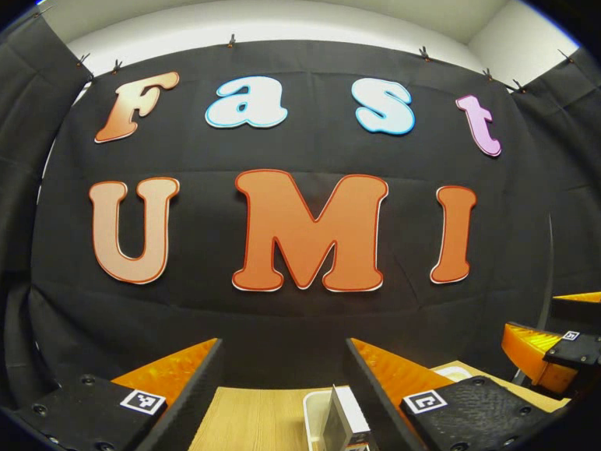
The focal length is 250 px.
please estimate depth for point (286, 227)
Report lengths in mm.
590

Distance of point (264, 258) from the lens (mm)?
582

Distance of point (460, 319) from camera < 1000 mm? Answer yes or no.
Yes

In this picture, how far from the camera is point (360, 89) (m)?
0.651

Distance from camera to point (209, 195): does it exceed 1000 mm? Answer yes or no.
No

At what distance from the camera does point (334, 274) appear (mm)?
595

